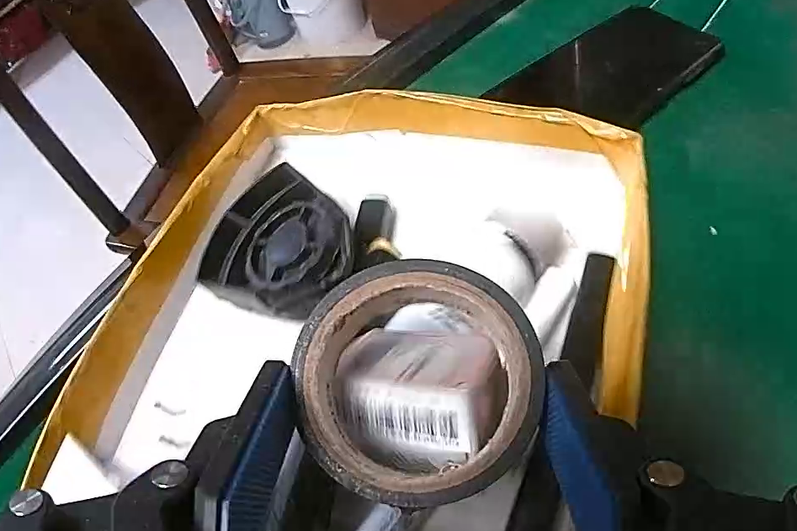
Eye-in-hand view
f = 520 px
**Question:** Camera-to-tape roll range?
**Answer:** 10.3 cm

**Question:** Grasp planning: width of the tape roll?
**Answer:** 5.6 cm

